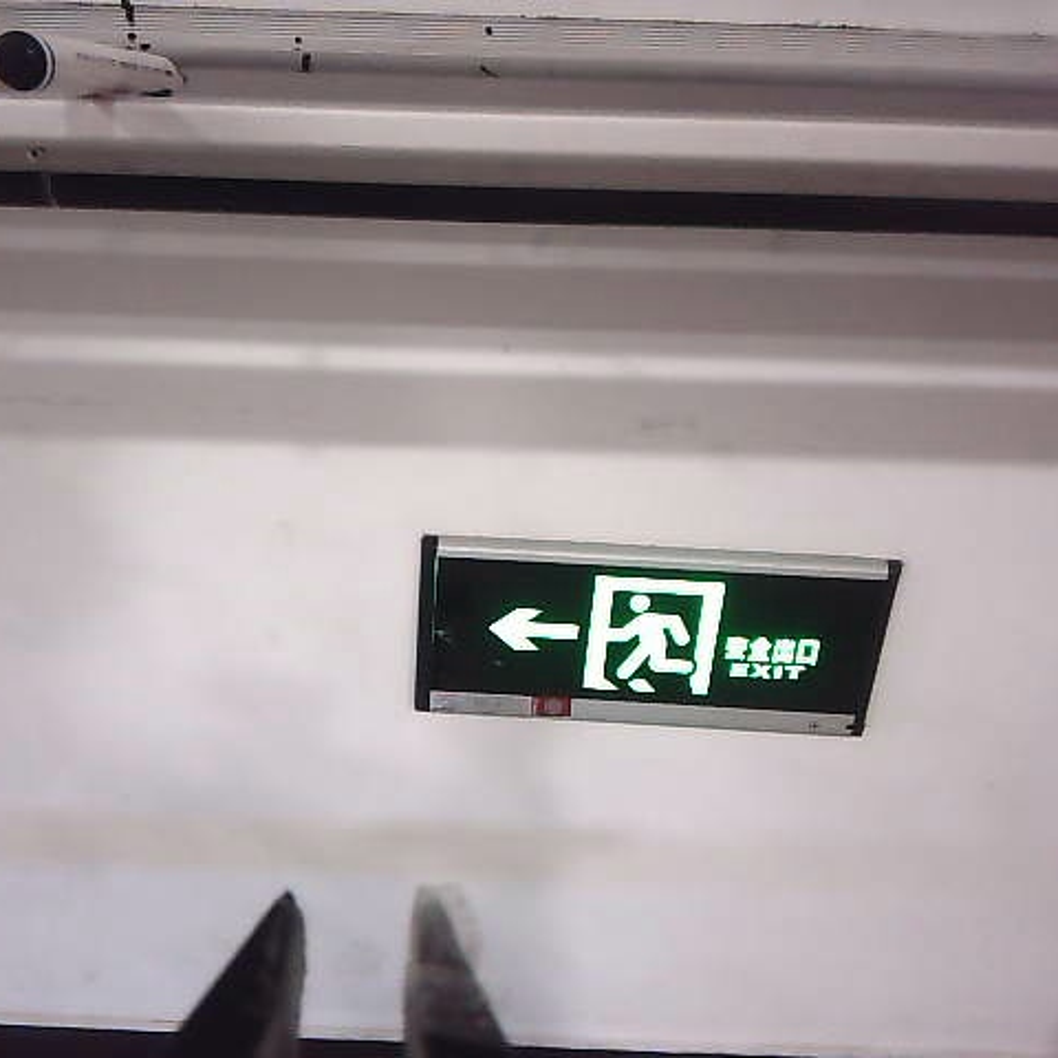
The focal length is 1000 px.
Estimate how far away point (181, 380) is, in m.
0.734
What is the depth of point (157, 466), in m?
0.764
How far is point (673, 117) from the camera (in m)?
0.319
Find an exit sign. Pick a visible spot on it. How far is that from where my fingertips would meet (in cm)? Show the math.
Where the fingertips would meet: at (348, 916), depth ≈ 9.6 cm
Exit sign: at (761, 640), depth ≈ 81.1 cm
Forward = object depth - fingertip depth = 81.1 - 9.6 = 71.5 cm
Right of the fingertips ≈ 26.7 cm
Down from the fingertips ≈ 5.5 cm
Distance = sqrt(forward^2 + right^2 + down^2) = sqrt(71.5^2 + 26.7^2 + 5.5^2) = 76.5 cm
